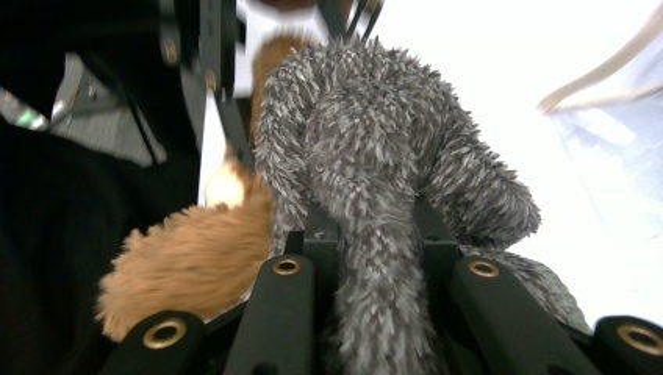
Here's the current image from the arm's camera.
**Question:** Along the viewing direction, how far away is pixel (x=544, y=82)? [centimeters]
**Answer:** 30.6 cm

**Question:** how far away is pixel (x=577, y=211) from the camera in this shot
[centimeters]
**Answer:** 24.9 cm

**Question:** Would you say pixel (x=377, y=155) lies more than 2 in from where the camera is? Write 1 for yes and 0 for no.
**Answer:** 1

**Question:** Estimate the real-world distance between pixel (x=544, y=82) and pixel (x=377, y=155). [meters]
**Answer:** 0.297 m

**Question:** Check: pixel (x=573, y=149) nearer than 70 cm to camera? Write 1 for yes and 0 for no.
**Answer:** 1

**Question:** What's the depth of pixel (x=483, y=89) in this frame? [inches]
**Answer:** 12.1 in

